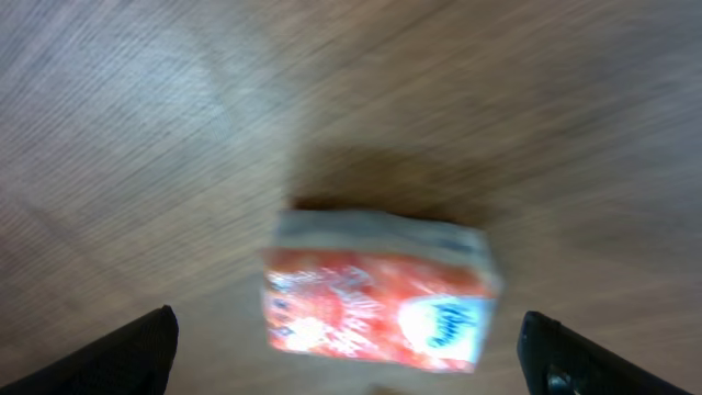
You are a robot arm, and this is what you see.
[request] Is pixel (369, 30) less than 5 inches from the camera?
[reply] yes
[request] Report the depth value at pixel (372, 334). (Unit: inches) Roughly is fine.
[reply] roughly 5 inches
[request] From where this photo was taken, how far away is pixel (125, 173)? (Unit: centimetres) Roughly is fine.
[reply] roughly 14 centimetres
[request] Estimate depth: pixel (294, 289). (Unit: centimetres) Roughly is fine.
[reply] roughly 11 centimetres
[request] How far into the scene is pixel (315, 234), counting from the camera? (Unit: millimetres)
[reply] roughly 117 millimetres
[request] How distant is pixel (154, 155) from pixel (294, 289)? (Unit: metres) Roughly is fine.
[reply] roughly 0.07 metres
